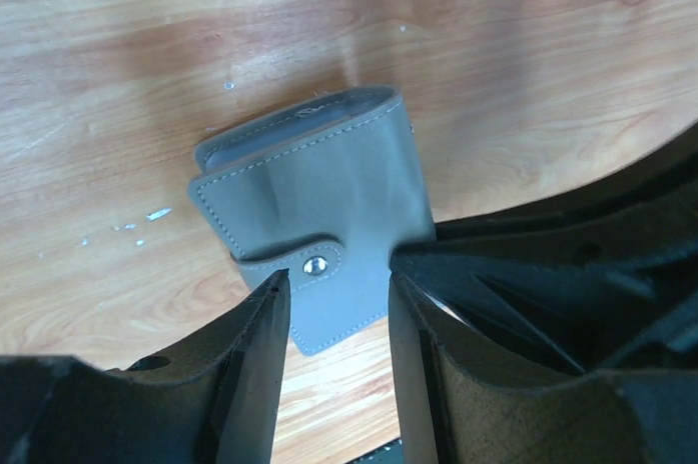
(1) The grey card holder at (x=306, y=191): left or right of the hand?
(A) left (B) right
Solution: A
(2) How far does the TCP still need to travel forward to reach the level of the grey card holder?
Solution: 0.024 m
